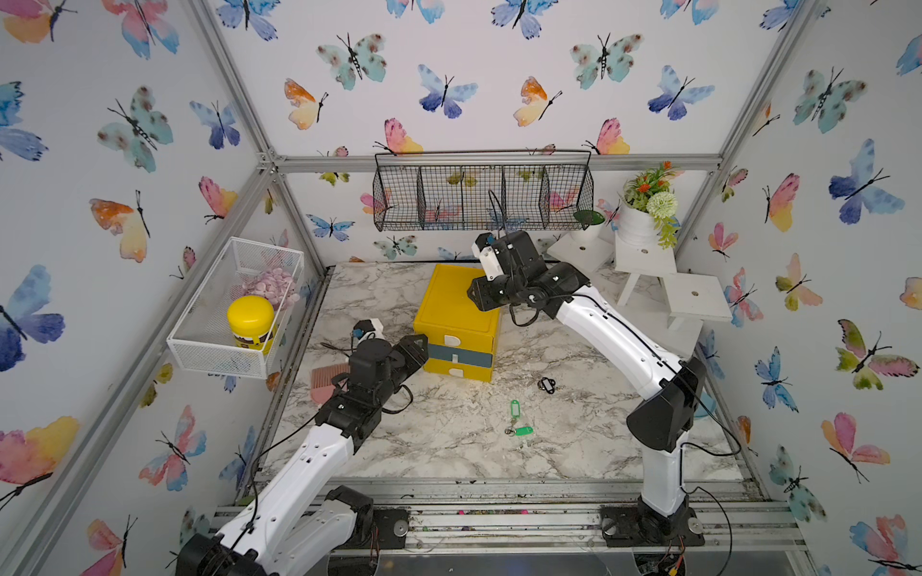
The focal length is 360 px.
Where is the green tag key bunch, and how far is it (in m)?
(512, 431), 0.884 m
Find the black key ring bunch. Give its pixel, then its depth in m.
(547, 384), 0.963 m
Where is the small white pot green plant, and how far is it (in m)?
(589, 222), 1.038 m
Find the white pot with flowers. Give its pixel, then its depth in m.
(649, 214), 0.863 m
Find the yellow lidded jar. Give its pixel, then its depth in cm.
(250, 318), 64.6 cm
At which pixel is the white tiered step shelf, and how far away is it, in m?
(673, 307), 0.929 m
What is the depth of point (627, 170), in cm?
96.1
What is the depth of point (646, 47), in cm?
78.0
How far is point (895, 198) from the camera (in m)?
0.57
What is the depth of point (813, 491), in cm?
72.9
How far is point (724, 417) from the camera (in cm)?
94.6
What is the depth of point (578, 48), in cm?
78.9
